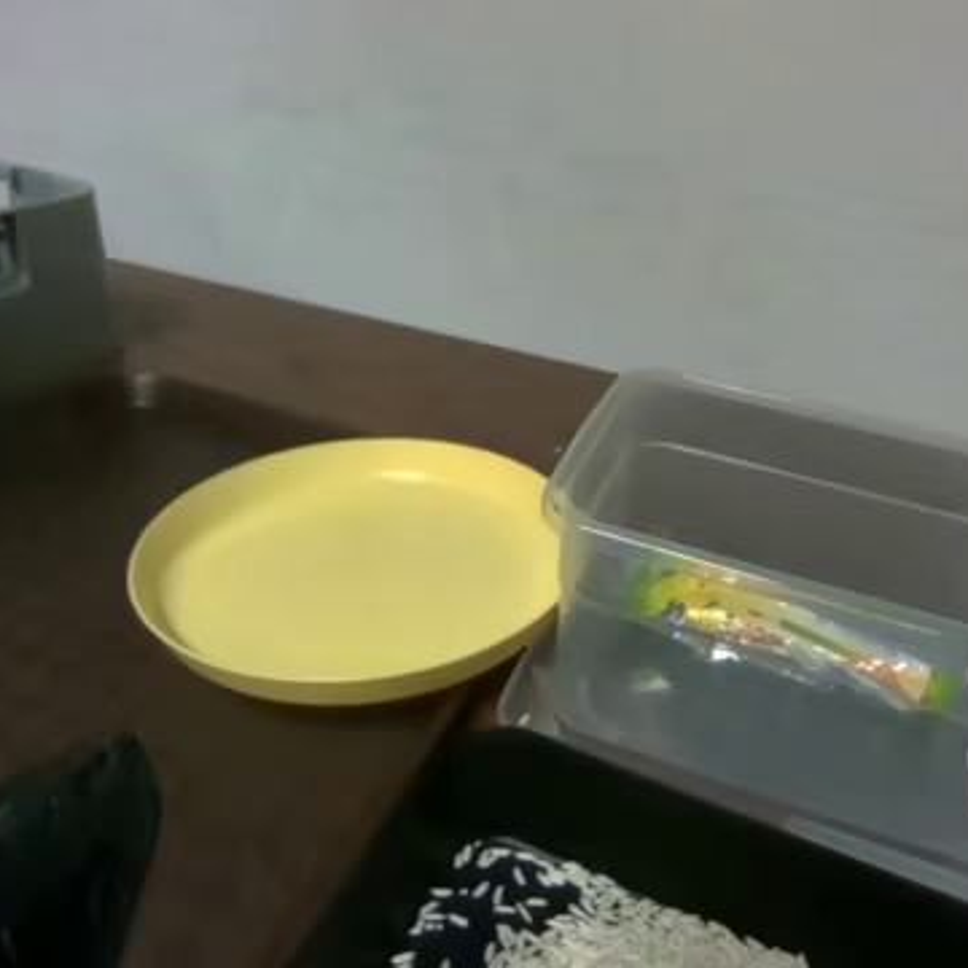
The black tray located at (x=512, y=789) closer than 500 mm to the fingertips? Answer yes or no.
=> Yes.
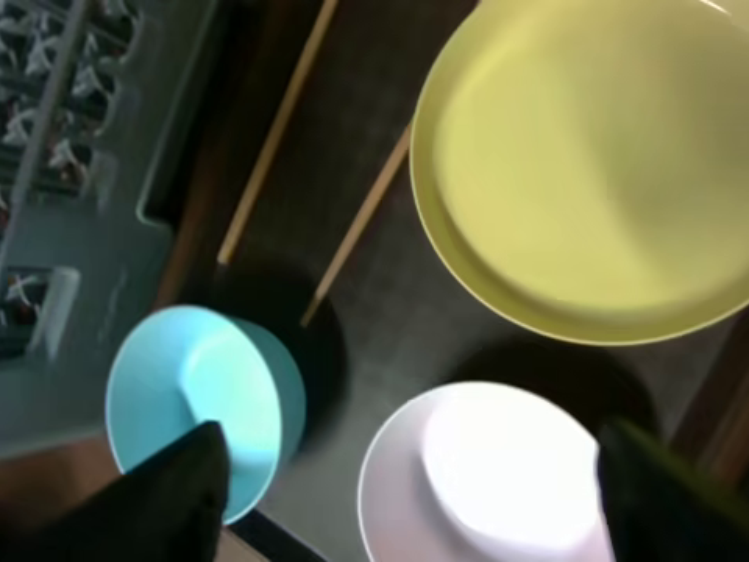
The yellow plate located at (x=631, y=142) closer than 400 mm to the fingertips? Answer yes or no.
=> Yes.
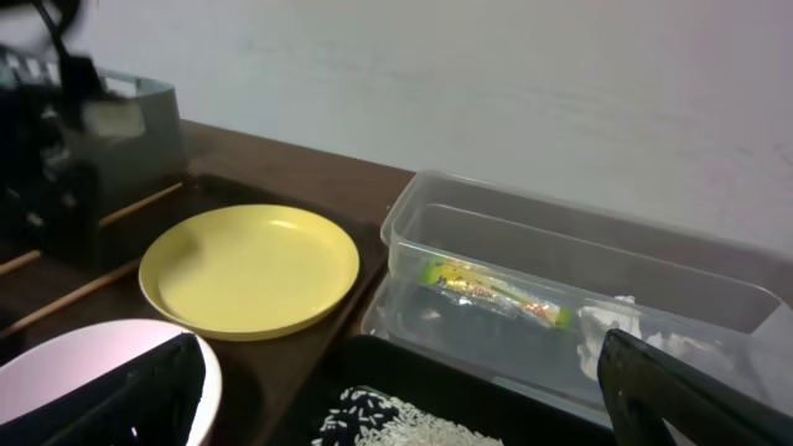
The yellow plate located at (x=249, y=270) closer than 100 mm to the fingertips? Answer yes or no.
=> No.
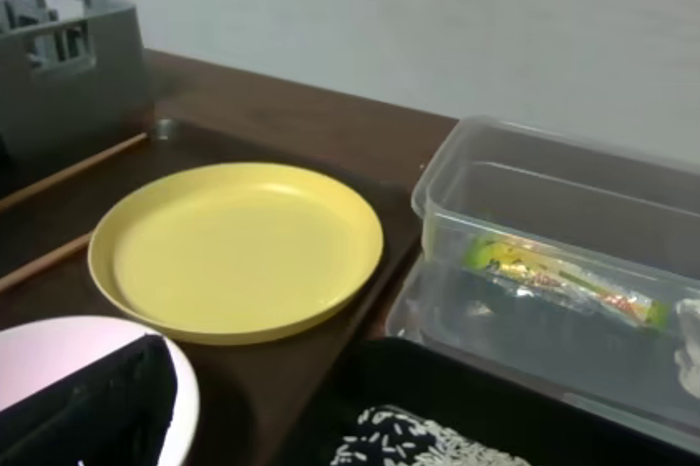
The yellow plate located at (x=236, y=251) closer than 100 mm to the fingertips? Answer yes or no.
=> No.
